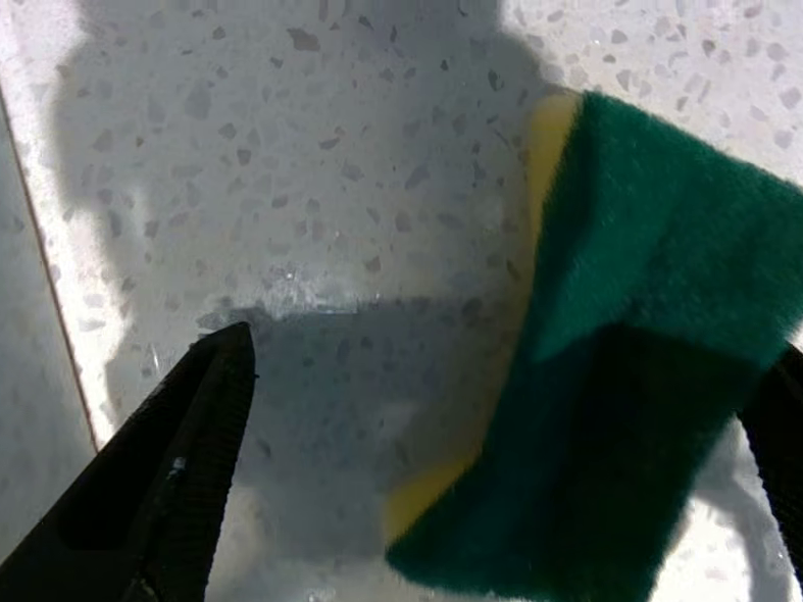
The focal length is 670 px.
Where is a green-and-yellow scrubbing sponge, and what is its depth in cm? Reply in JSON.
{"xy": [694, 253], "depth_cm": 11.1}
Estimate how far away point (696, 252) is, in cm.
11.1
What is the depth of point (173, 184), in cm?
12.4
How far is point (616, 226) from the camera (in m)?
0.108
